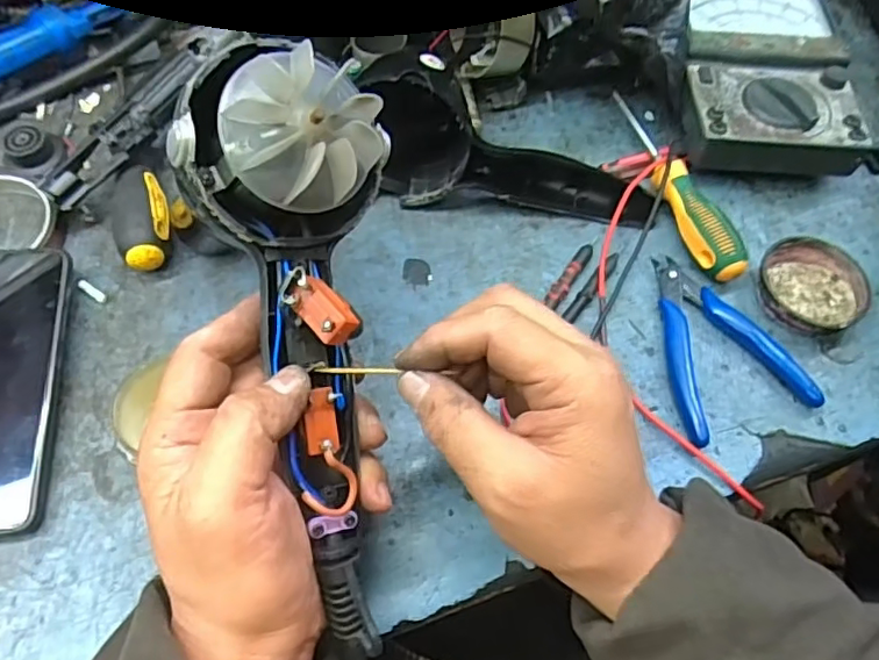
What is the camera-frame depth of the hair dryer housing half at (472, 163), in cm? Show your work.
Edges: (366, 68), (604, 222)
Actual size across the line of sight ~ 18.0 cm
Size in pixels = sqrt((604 - 366)**2 + (222 - 68)**2) = 283 px
Focal length ~ 660 px
Depth = focal length * actual size / size in pixels = 660 * 18.0 / 283 = 42.0 cm
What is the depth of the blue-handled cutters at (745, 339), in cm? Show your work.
Edges: (652, 260), (823, 403)
Actual size across the line of sight ~ 13.1 cm
Size in pixels = sqrt((823 - 652)**2 + (403 - 260)**2) = 223 px
Depth = focal length * actual size / size in pixels = 660 * 13.1 / 223 = 38.8 cm
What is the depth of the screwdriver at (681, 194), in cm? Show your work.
Edges: (613, 93), (737, 277)
Actual size across the line of sight ~ 14.6 cm
Size in pixels = sqrt((737 - 613)**2 + (277 - 93)**2) = 222 px
Depth = focal length * actual size / size in pixels = 660 * 14.6 / 222 = 43.4 cm
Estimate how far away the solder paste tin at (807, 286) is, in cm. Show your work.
Edges: (759, 286), (870, 286)
Actual size across the line of sight ~ 6.8 cm
Size in pixels = 870 - 759 = 111 px
Depth = focal length * actual size / size in pixels = 660 * 6.8 / 111 = 40.4 cm
